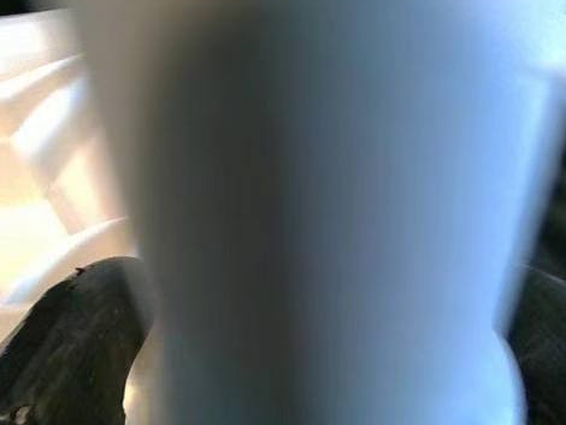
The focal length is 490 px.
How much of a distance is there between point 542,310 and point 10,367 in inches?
2.93

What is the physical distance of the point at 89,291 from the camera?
0.073 metres

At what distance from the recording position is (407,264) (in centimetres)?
6.0

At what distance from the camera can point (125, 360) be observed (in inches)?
2.98

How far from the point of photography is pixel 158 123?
0.205 ft

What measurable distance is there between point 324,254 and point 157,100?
29 millimetres

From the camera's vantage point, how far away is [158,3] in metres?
0.063

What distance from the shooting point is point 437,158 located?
6.2 cm

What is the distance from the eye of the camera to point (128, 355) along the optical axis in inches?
3.03

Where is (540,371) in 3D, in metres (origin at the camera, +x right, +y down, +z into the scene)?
(0.038, 0.024, 0.072)

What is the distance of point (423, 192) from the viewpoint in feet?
0.198

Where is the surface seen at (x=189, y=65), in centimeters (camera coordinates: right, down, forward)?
(-1.2, -1.8, 6.0)

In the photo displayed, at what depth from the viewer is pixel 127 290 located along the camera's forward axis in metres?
0.075

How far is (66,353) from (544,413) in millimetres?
68

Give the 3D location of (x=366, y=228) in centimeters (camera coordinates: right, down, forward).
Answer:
(1.0, 0.2, 5.8)
